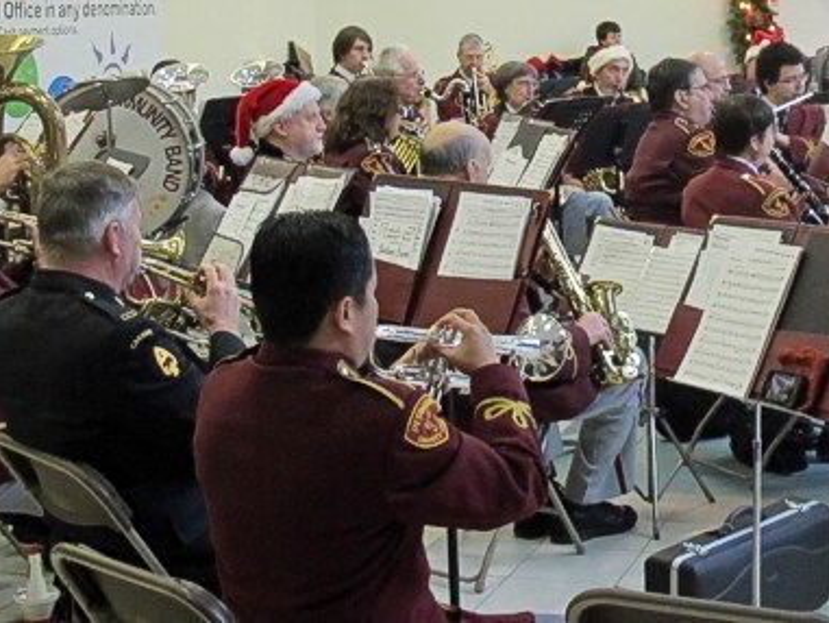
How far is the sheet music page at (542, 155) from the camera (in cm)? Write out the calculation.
Endpoints: (561, 129), (531, 189)
Real span ≈ 23.9 cm
Span in pixels = √((561 − 531)² + (189 − 129)²) = 67 px
Focal length ≈ 1680 px
Depth = focal length × real span ÷ span in pixels = 1680 × 23.9 ÷ 67 = 599.3 cm
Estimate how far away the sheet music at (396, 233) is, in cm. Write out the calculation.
Endpoints: (411, 188), (385, 262)
Real span ≈ 19.6 cm
Span in pixels = √((411 − 385)² + (262 − 188)²) = 78 px
Depth = focal length × real span ÷ span in pixels = 1680 × 19.6 ÷ 78 = 422.2 cm
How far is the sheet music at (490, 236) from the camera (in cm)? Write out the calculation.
Endpoints: (497, 193), (474, 279)
Real span ≈ 21.1 cm
Span in pixels = √((497 − 474)² + (279 − 193)²) = 89 px
Depth = focal length × real span ÷ span in pixels = 1680 × 21.1 ÷ 89 = 398.3 cm
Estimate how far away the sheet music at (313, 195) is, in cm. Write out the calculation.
Endpoints: (279, 212), (346, 173)
Real span ≈ 22.0 cm
Span in pixels = √((346 − 279)² + (212 − 173)²) = 78 px
Depth = focal length × real span ÷ span in pixels = 1680 × 22.0 ÷ 78 = 473.8 cm
